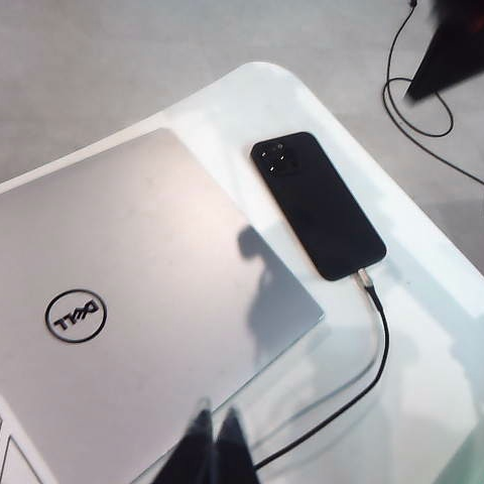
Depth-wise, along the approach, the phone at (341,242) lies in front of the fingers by 13 in.
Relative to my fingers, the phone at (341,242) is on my right.
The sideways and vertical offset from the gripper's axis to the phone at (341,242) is 3 in to the right and 5 in down.
